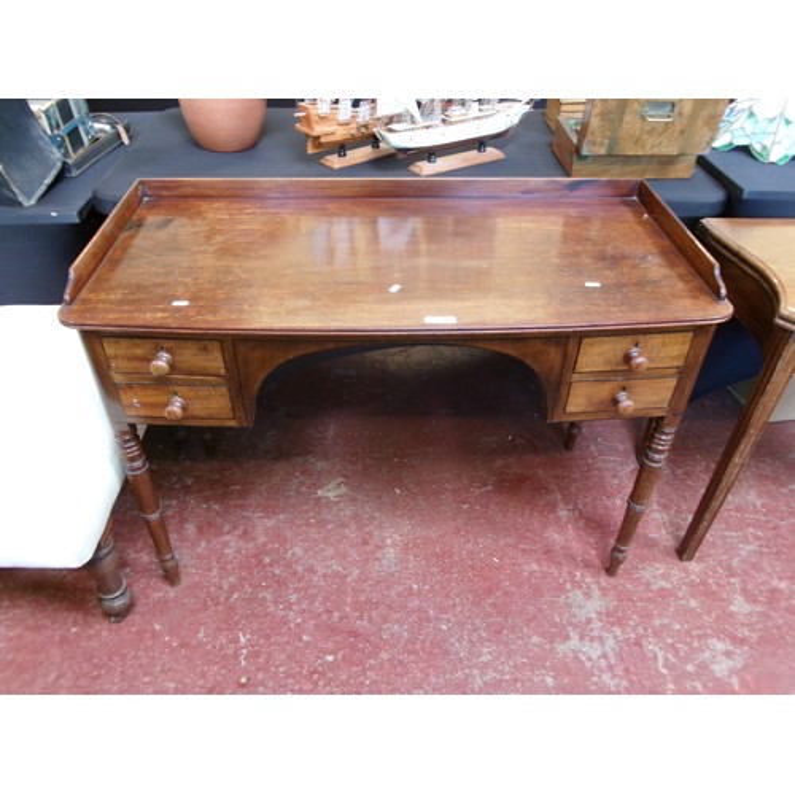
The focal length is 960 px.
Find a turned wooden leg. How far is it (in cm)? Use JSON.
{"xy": [147, 498], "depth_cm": 184.0}
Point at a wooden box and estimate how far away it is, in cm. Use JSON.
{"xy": [636, 137], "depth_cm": 198.0}
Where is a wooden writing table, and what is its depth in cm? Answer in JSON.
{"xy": [395, 288], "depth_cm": 168.0}
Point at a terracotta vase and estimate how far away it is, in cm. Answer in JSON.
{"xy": [224, 123], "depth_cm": 209.9}
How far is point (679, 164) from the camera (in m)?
2.044
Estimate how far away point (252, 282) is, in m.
1.687
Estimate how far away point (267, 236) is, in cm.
181.2
